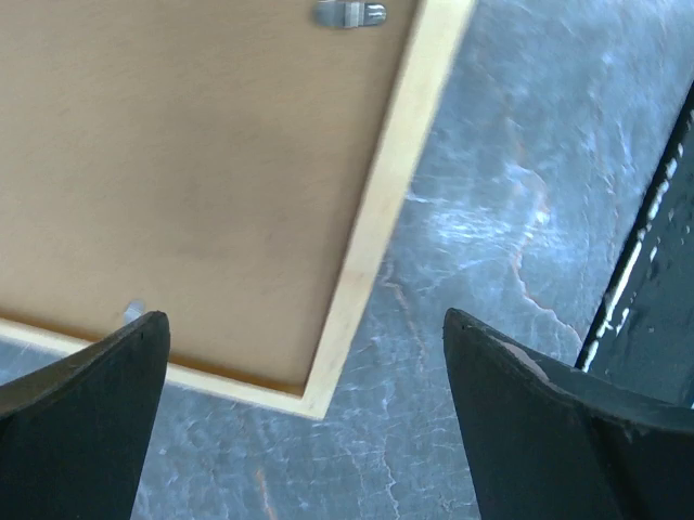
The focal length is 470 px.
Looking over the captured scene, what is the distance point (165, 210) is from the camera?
0.231 m

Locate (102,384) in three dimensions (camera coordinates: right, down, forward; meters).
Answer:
(-0.052, 0.026, 0.096)

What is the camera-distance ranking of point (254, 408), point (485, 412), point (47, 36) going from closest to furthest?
point (485, 412) → point (47, 36) → point (254, 408)

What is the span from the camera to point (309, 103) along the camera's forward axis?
209 mm

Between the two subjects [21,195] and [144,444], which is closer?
[144,444]

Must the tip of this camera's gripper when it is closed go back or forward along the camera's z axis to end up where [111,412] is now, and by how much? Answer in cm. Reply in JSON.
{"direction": "back", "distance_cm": 4.9}

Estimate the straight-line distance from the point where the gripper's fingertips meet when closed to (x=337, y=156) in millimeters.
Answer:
97

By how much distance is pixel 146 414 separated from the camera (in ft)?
0.403

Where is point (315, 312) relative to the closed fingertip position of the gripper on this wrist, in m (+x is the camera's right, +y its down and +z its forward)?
(-0.004, 0.009, 0.102)

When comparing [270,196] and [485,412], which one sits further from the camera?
[270,196]

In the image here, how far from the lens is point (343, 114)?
0.211 meters

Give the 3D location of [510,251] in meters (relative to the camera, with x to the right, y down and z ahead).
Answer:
(0.082, -0.004, 0.243)

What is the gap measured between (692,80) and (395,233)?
5.63 inches

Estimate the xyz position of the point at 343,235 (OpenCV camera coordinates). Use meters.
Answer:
(-0.002, -0.012, 0.234)

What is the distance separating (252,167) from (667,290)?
21.6 centimetres

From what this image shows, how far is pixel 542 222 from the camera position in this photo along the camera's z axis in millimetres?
237

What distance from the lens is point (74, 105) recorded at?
0.214 m

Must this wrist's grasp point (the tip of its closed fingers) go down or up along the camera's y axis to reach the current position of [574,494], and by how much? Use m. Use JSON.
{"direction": "down", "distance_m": 0.019}

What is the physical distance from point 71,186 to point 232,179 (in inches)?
3.40

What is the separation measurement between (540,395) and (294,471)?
250mm

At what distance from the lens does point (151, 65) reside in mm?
206

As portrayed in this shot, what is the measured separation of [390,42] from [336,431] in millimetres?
217

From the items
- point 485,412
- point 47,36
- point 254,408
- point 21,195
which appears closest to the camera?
point 485,412

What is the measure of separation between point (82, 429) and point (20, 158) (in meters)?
0.198

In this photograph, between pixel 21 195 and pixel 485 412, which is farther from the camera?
pixel 21 195

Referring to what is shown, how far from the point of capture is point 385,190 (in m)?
0.225

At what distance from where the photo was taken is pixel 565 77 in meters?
0.214
